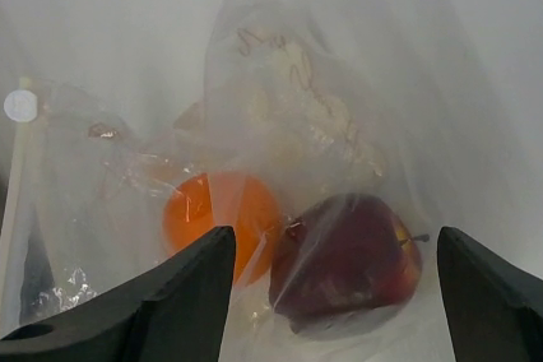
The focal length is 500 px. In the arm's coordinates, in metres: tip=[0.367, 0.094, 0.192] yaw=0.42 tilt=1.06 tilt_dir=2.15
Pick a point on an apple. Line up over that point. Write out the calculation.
Apple: pixel (348, 264)
Going straight down, the gripper lands at: (410, 248)
Gap right in the picture ≈ -0.032 m
Gap up in the picture ≈ -0.009 m
Picture right, in the arm's axes = (cos(yaw), sin(yaw)) = (cos(0.42), sin(0.42)) = (0.913, 0.408)
Picture up, in the arm's axes = (-sin(yaw), cos(yaw)) = (-0.408, 0.913)
Move = gap right × picture right + gap up × picture up = -0.032 × (0.913, 0.408) + (-0.009) × (-0.408, 0.913) = (-0.026, -0.021) m
Target = tip + move = (0.367, 0.094) + (-0.026, -0.021) = (0.341, 0.073) m
Length of the move = √((-0.026)² + (-0.021)²) = 0.033 m
Lined up before moving (within 0.02 m)? 0.033 ≥ 0.02, so no
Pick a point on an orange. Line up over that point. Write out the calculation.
Orange: pixel (212, 200)
Going straight down, the gripper lands at: (410, 248)
Gap right in the picture ≈ -0.116 m
Gap up in the picture ≈ 0.030 m
Picture right, in the arm's axes = (cos(yaw), sin(yaw)) = (cos(0.42), sin(0.42)) = (0.913, 0.408)
Picture up, in the arm's axes = (-sin(yaw), cos(yaw)) = (-0.408, 0.913)
Move = gap right × picture right + gap up × picture up = -0.116 × (0.913, 0.408) + 0.030 × (-0.408, 0.913) = (-0.118, -0.020) m
Target = tip + move = (0.367, 0.094) + (-0.118, -0.020) = (0.249, 0.074) m
Length of the move = √((-0.118)² + (-0.020)²) = 0.120 m
Lined up before moving (within 0.02 m)? 0.120 ≥ 0.02, so no
